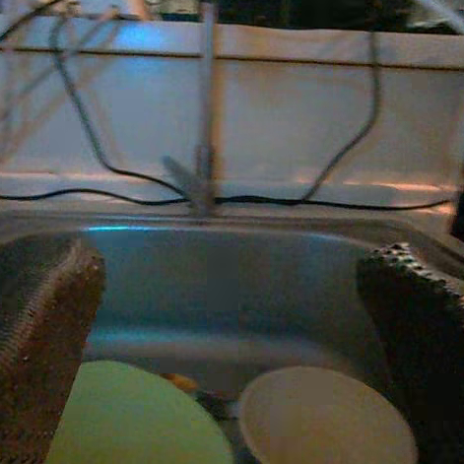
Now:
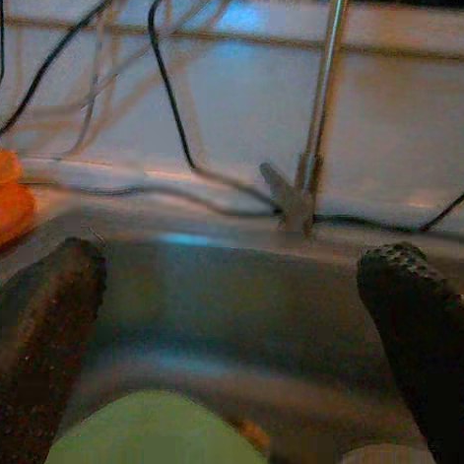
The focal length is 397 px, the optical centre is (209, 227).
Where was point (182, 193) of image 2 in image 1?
[102, 191]
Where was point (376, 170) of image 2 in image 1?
[262, 156]
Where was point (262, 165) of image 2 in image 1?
[166, 159]
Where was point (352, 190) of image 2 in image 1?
[245, 174]
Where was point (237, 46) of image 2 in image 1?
[134, 61]
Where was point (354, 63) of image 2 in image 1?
[231, 70]
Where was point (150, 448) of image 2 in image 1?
[94, 405]
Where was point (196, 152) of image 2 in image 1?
[110, 154]
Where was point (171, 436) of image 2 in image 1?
[112, 393]
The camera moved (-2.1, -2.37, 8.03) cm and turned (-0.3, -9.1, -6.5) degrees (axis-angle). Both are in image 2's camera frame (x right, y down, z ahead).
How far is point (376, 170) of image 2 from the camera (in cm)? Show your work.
In image 1: (262, 156)
Lens distortion: small
Corrected for the turn = (262, 156) rotated by (0.3, 9.1, 6.5) degrees = (336, 162)
Parallax in x = 336 − 376 = -40 px
Pixels from centre = 336 − 209 = 127 px
Depth = (focal length × move right − pixels from centre × move ahead) / parallax = (397 × (-2.1) − 127 × 8.03) / (-40) = (-833.7 − 1019.81) / (-40) = -1853.51 / (-40) = 46.3 cm
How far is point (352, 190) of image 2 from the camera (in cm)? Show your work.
In image 1: (245, 174)
Lens distortion: small
Corrected for the turn = (245, 174) rotated by (0.3, 9.1, 6.5) degrees = (316, 179)
Parallax in x = 316 − 352 = -36 px
Pixels from centre = 316 − 209 = 107 px
Depth = (focal length × move right − pixels from centre × move ahead) / parallax = (397 × (-2.1) − 107 × 8.03) / (-36) = (-833.7 − 859.21) / (-36) = -1692.91 / (-36) = 47.0 cm
